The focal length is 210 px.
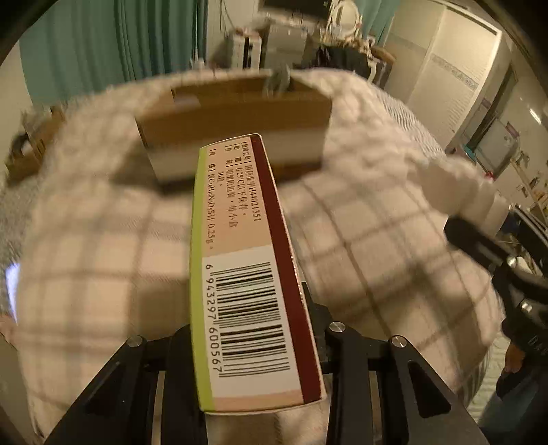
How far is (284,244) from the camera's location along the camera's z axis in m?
0.073

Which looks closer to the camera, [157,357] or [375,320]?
[157,357]

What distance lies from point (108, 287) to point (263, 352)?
0.140 metres

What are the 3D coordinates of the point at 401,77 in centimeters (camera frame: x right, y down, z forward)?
(169.6, -194.6, 164.9)

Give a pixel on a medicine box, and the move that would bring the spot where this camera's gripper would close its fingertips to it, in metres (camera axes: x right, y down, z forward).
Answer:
[247, 267], offset (-0.006, -0.024, -0.061)

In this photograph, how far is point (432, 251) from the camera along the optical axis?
141mm

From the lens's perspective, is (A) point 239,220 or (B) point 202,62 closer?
(A) point 239,220

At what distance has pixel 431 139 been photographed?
0.484 m

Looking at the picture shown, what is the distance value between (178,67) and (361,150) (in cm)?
242.1

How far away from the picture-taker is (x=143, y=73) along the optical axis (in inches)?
59.27

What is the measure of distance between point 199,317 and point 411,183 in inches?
9.53

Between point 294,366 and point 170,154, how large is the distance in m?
0.229

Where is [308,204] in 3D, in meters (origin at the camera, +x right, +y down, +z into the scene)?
(0.046, -0.031, 0.219)

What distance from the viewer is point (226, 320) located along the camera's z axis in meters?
0.061

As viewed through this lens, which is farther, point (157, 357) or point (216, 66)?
point (216, 66)

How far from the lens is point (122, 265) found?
0.464 ft

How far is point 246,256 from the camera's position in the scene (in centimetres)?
7.2

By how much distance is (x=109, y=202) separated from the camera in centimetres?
17.9
